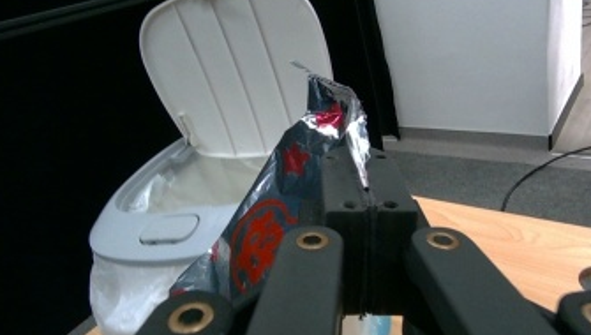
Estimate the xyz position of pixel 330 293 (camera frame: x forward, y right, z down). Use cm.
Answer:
(5.8, 0.5, 1.9)

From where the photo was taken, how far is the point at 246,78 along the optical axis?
333 millimetres

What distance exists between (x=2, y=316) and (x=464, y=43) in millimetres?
1902

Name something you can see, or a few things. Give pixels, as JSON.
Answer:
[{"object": "packet", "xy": [288, 201]}]

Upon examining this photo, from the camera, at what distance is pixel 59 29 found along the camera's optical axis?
1085 mm

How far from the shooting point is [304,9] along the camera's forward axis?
0.28m

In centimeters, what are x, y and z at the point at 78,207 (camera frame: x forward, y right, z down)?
(123.1, -66.9, 12.2)

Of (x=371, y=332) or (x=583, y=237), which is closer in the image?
(x=371, y=332)

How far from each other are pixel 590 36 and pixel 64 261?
11.124 feet

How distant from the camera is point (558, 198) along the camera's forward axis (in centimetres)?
134.7

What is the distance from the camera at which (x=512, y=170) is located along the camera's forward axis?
1567 millimetres

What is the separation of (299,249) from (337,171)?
3.1 centimetres

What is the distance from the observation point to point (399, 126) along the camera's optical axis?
203.3 cm

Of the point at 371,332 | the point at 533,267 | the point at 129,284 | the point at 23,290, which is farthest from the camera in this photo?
the point at 23,290

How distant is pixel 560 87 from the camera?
1641mm

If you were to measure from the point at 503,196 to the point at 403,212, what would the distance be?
1.58 metres

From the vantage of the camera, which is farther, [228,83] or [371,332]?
[228,83]

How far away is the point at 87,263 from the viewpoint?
128.7cm
